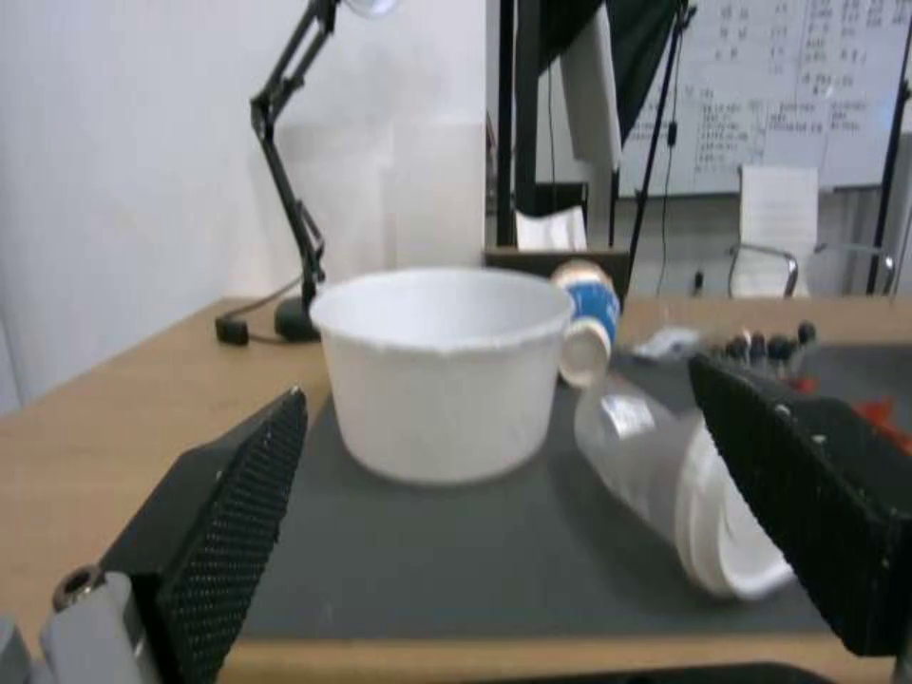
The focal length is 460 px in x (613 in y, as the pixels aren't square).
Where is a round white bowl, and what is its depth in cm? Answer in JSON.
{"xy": [441, 371], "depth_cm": 29.8}
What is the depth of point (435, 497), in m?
0.323
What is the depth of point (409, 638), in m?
0.226
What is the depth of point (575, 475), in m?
0.344
